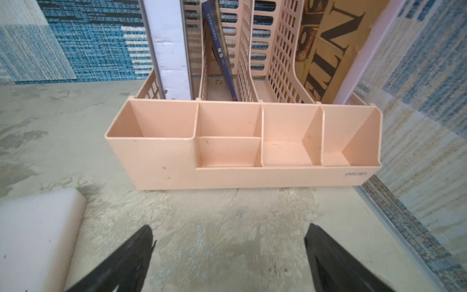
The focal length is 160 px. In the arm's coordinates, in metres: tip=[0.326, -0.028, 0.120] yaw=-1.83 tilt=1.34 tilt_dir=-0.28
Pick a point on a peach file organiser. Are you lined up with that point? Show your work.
Peach file organiser: at (274, 140)
Where the gripper would land, going straight down: (224, 285)
Gap right in the image: about 0.074 m
Gap up in the image: about 0.163 m
Image right, in the arm's axes = (cos(yaw), sin(yaw)) = (cos(-1.83), sin(-1.83)) = (-0.256, -0.967)
Image up, in the arm's axes = (-sin(yaw), cos(yaw)) = (0.967, -0.256)
Move = gap right * image right + gap up * image up = 0.074 * (-0.256, -0.967) + 0.163 * (0.967, -0.256) = (0.139, -0.113) m
New position = tip + move = (0.326, -0.028) + (0.139, -0.113) = (0.465, -0.141) m
Length of the move = sqrt(0.139^2 + (-0.113)^2) = 0.179 m
Lined up (within 0.02 m)? 0.179 >= 0.02, so no
